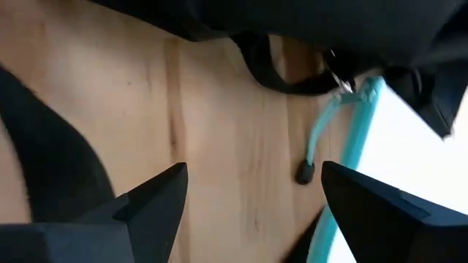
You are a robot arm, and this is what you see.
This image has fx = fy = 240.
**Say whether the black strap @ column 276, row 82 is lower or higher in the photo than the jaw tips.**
In the photo, the black strap @ column 276, row 82 appears higher than the jaw tips.

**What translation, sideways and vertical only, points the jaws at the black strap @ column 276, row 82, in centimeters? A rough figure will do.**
Move the gripper 2cm right and 3cm up.

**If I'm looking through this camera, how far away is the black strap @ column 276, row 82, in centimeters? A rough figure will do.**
Estimated at 17cm.

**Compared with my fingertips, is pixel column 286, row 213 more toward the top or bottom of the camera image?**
Pixel column 286, row 213 is nearer the bottom of the camera image than the fingertips.

